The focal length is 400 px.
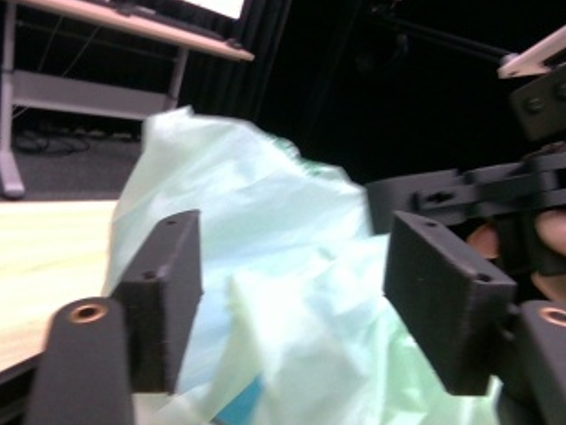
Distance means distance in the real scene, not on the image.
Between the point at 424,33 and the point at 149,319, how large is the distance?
5.426ft

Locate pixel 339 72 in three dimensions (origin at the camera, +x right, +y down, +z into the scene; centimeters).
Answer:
(23.1, -57.6, 165.1)

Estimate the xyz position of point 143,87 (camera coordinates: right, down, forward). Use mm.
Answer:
(-797, -717, 2227)

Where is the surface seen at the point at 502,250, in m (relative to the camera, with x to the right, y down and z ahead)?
(0.107, 0.018, 0.199)

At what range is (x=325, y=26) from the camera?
1.565 meters

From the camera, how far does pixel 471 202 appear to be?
0.175m

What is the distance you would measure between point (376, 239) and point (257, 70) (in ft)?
8.757

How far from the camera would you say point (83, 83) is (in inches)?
70.58

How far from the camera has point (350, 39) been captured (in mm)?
1601

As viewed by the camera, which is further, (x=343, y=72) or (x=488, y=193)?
(x=343, y=72)

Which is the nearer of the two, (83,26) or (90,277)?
(90,277)

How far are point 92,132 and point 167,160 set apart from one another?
8.017 ft

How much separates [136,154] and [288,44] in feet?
3.938

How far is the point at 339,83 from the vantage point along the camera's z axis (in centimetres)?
168.0

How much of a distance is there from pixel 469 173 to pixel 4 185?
70.48 inches

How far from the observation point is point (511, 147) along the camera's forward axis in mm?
1274

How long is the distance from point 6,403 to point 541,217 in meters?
0.196

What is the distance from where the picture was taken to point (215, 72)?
2.494 m

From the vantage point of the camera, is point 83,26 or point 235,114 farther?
point 235,114

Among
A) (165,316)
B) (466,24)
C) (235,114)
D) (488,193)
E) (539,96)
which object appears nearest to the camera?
(165,316)

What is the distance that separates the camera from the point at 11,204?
410mm

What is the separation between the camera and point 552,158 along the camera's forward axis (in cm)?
16.1

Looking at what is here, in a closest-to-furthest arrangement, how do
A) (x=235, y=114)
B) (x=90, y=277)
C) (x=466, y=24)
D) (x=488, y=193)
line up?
(x=488, y=193), (x=90, y=277), (x=466, y=24), (x=235, y=114)
